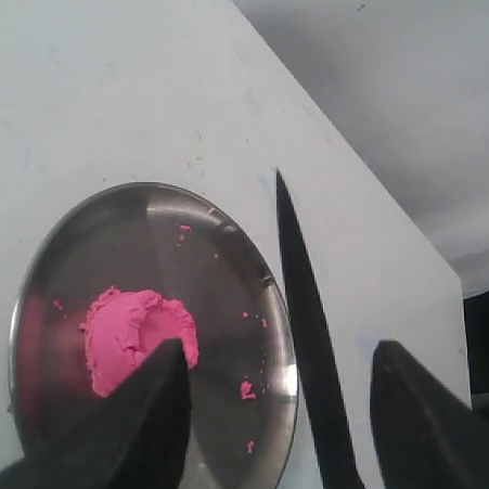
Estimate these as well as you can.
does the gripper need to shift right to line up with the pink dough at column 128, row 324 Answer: no
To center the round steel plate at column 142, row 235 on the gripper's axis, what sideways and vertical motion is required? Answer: left 10 centimetres, down 7 centimetres
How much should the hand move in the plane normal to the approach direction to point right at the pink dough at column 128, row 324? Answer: left 9 centimetres, down 9 centimetres
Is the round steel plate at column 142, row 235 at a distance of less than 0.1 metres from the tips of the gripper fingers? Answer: no
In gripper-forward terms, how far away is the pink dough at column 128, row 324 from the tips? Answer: 18 centimetres
